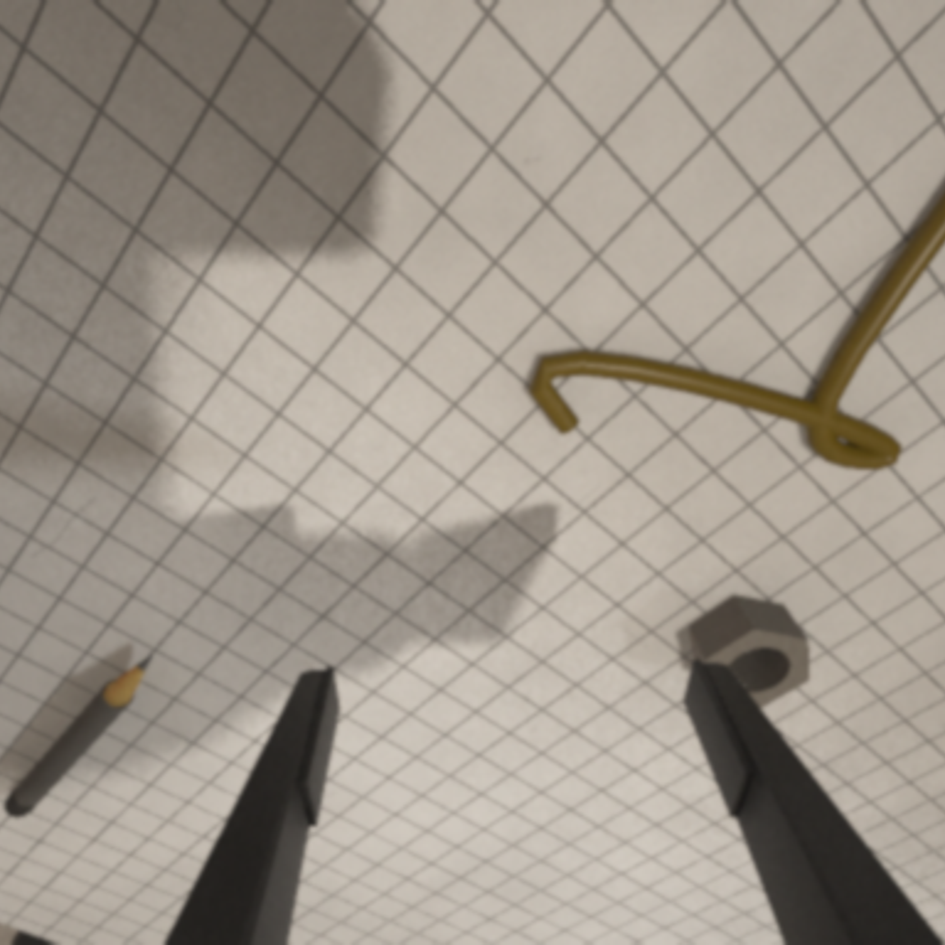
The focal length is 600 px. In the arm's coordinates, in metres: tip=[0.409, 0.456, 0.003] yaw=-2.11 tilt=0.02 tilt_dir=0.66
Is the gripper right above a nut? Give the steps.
Nut: at (746, 631)
Where the gripper would land: (496, 488)
Offset right in the image ≈ 0.077 m
Offset up in the image ≈ -0.043 m
Image right, in the arm's axes = (cos(yaw), sin(yaw)) = (cos(-2.11), sin(-2.11)) = (-0.513, -0.858)
Image up, in the arm's axes = (-sin(yaw), cos(yaw)) = (0.858, -0.513)
Move = offset right · image right + offset up · image up = 0.077 · (-0.513, -0.858) + (-0.043) · (0.858, -0.513) = (-0.076, -0.044) m
Goal = tip + move = (0.409, 0.456) + (-0.076, -0.044) = (0.333, 0.412) m
Length of the move = √((-0.076)² + (-0.044)²) = 0.088 m
Lined up (within 0.02 m)? 0.088 ≥ 0.02, so no
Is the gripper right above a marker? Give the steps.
Marker: at (75, 741)
Where the gripper would land: (496, 488)
Offset right in the image ≈ -0.156 m
Offset up in the image ≈ -0.100 m
Image right, in the arm's axes = (cos(yaw), sin(yaw)) = (cos(-2.11), sin(-2.11)) = (-0.513, -0.858)
Image up, in the arm's axes = (-sin(yaw), cos(yaw)) = (0.858, -0.513)
Move = offset right · image right + offset up · image up = -0.156 · (-0.513, -0.858) + (-0.100) · (0.858, -0.513) = (-0.006, 0.185) m
Goal = tip + move = (0.409, 0.456) + (-0.006, 0.185) = (0.403, 0.641) m
Length of the move = √((-0.006)² + 0.185²) = 0.185 m
Lined up (within 0.02 m)? 0.185 ≥ 0.02, so no
